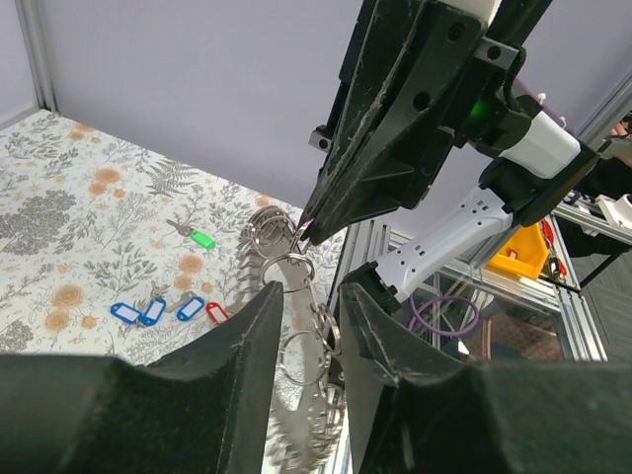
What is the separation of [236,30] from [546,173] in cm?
55.5

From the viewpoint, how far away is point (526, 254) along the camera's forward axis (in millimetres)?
911

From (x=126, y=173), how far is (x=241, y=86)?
0.930ft

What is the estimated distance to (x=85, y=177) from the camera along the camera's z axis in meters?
0.72

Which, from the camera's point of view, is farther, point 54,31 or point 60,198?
point 54,31

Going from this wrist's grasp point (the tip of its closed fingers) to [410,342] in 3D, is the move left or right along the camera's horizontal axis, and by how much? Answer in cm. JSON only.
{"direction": "right", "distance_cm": 2.5}

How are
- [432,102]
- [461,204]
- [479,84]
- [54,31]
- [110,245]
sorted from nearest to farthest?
[432,102] < [479,84] < [461,204] < [110,245] < [54,31]

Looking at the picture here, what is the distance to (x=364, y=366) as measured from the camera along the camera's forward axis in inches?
2.94

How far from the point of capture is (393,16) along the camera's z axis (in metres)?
0.17

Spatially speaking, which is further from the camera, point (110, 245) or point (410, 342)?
point (110, 245)

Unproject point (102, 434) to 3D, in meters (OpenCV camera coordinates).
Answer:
(-0.018, 0.016, 0.031)

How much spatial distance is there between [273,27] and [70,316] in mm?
560

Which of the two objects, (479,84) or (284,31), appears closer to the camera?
(479,84)

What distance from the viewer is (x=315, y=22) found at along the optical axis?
2.094 ft

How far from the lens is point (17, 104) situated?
79.1 centimetres

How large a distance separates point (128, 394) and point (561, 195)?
0.56 meters

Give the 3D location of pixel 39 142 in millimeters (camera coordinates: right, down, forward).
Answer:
(-547, -196, 746)

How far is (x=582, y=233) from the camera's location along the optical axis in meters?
1.25

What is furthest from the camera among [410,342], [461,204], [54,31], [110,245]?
[54,31]

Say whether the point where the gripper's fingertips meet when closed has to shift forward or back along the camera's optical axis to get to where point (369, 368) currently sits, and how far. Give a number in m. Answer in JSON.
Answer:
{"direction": "back", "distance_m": 0.079}

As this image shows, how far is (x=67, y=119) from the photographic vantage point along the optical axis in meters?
0.82

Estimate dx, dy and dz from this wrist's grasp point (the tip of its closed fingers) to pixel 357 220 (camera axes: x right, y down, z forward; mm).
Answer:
(24, -30, 50)

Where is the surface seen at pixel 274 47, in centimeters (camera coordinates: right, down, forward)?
(-7.9, -34.6, 67.9)

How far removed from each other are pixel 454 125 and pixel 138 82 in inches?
30.29

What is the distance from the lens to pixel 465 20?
6.52 inches

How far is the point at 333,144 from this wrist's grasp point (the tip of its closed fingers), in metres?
0.08

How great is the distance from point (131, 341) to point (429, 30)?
1.741 feet
